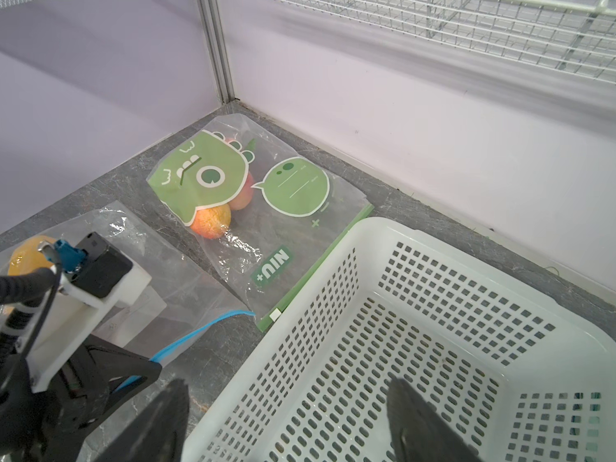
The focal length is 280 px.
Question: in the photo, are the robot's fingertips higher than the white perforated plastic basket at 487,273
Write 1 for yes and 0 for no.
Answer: 0

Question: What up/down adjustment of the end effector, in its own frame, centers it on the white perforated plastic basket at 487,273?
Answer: 7.0 cm down

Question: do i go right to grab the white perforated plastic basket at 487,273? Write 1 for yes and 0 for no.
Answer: 1

